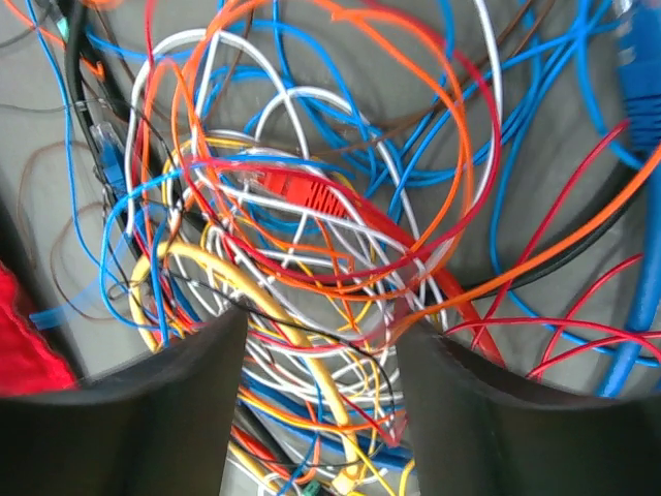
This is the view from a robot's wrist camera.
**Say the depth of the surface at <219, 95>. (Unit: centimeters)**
The surface at <219, 95> sits about 17.0 cm away.

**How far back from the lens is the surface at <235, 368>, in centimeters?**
Depth: 12.2 cm.

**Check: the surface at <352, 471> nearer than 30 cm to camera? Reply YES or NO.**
YES.

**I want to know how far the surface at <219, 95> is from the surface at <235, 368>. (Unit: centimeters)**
Somewhere around 11.3 cm.

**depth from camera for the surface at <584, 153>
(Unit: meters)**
Somewhere near 0.120 m.

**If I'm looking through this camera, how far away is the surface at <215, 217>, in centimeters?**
The surface at <215, 217> sits about 18.1 cm away.

